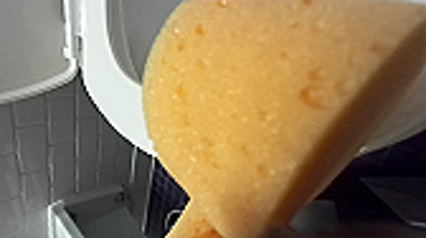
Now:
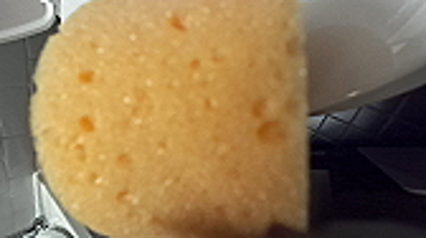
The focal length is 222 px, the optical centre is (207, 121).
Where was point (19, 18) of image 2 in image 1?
[48, 75]
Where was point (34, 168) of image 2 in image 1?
[49, 201]
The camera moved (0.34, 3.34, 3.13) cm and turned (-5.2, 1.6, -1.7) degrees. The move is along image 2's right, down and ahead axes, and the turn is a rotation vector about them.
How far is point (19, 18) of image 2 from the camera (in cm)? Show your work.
Same point in image 1: (48, 75)
Lens distortion: small
Corrected for the turn = (48, 75) rotated by (5.2, -1.6, 1.7) degrees = (36, 47)
Disparity in y = 47 - 18 = 29 px
Pixels from centre = 47 - 121 = -74 px
Depth = (focal length * move down - pixels from centre * move ahead) / disparity = (222 * 3.34 - (-74) * 3.13) / 29 = (741.48 - (-231.62)) / 29 = 973.1 / 29 = 33.6 cm
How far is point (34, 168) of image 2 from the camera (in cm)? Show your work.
Same point in image 1: (49, 201)
Lens distortion: small
Corrected for the turn = (49, 201) rotated by (5.2, -1.6, 1.7) degrees = (42, 176)
Disparity in x = 42 - 34 = 8 px, too small to triangulate
Depth by eye: about 75.4 cm
